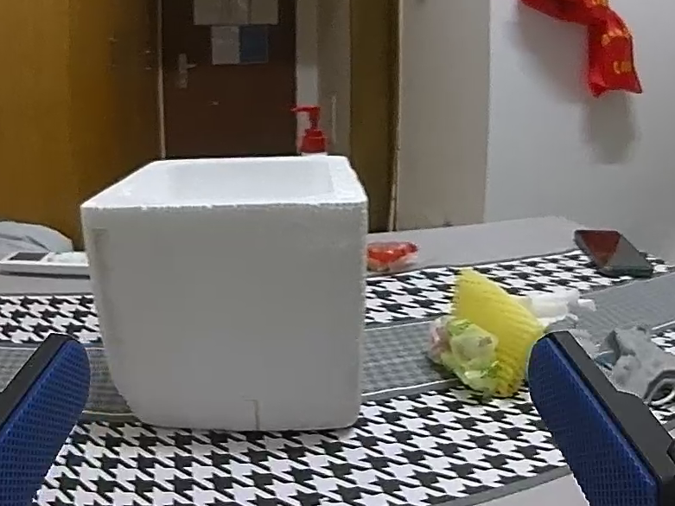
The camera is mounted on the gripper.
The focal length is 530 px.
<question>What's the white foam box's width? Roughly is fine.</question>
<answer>About 17 cm</answer>
